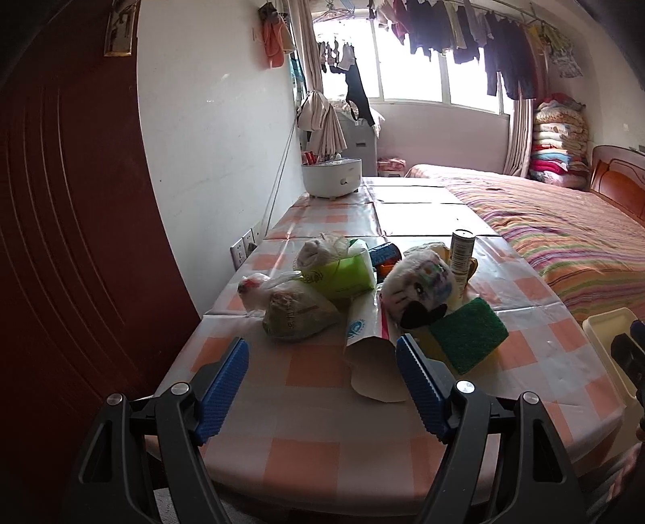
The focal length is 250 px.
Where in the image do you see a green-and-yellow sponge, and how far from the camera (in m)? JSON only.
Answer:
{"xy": [470, 335], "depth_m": 0.203}

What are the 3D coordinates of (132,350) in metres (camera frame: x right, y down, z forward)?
(-0.252, 0.102, 0.246)

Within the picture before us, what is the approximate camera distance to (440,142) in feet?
7.482

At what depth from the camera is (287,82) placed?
1.251m

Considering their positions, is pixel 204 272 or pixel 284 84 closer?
pixel 204 272

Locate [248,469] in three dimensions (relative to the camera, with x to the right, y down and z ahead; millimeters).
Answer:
(-59, 155, 144)

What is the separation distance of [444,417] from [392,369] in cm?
15.8

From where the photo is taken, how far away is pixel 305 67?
133.3 cm

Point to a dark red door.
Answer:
[60,242]

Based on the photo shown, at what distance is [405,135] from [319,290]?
2719 millimetres

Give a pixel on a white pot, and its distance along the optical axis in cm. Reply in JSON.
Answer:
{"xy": [333, 175], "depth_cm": 72.6}

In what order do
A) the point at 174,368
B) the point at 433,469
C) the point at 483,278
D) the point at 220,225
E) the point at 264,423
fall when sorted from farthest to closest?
the point at 220,225 > the point at 483,278 > the point at 174,368 > the point at 264,423 > the point at 433,469

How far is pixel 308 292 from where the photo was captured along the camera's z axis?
276 millimetres

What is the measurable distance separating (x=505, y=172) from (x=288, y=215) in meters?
2.957

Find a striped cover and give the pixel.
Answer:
[564, 230]

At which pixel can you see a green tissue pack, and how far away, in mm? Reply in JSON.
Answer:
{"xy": [347, 274], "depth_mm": 270}

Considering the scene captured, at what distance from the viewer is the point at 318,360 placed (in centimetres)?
24.5

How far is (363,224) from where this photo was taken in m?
0.567

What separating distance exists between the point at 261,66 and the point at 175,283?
1150mm

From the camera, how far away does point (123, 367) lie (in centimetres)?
22.5

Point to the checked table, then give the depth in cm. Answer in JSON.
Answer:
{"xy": [315, 375], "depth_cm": 22.9}

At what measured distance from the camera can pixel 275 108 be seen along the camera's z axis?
1098 millimetres

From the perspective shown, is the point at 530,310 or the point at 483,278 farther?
the point at 483,278
